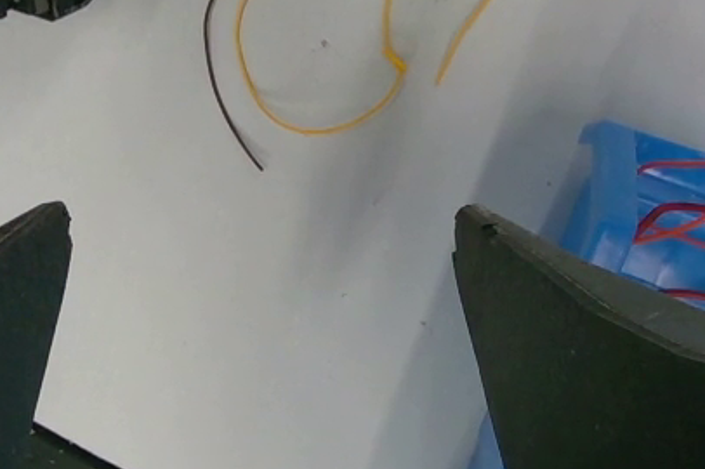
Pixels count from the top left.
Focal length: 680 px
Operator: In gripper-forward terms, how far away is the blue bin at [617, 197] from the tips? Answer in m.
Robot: 0.04 meters.
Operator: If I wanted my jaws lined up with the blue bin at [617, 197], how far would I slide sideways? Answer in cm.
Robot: Right 11 centimeters.
